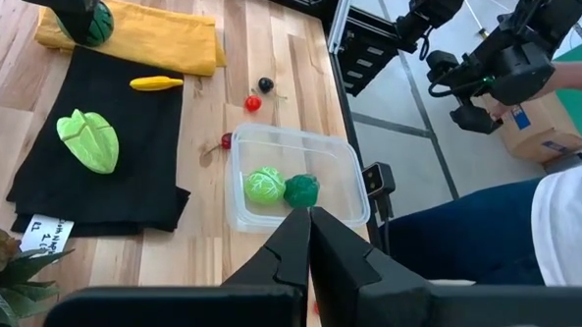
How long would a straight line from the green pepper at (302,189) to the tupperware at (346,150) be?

roughly 82 mm

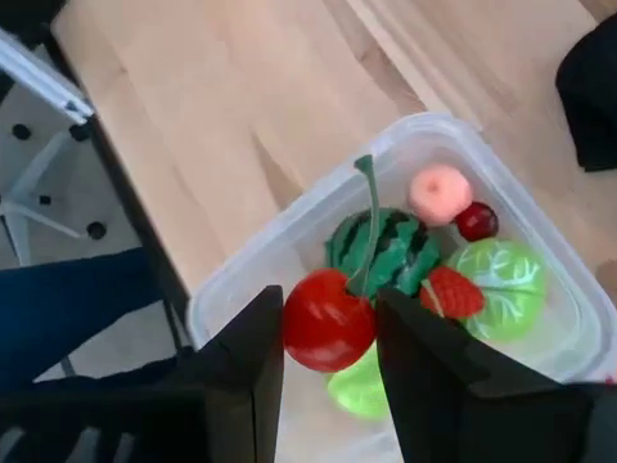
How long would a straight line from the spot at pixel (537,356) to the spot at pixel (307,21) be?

roughly 249 mm

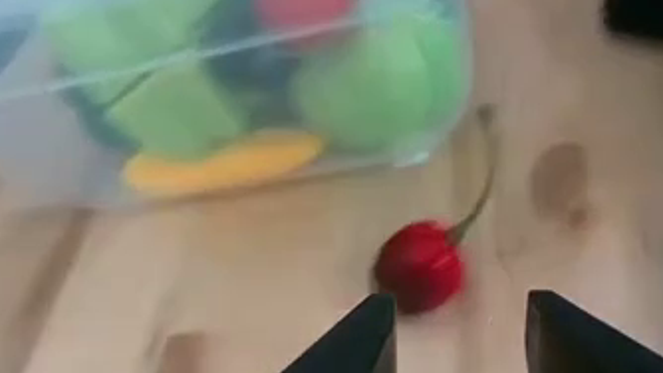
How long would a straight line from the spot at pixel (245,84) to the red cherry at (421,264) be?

roughly 65 mm

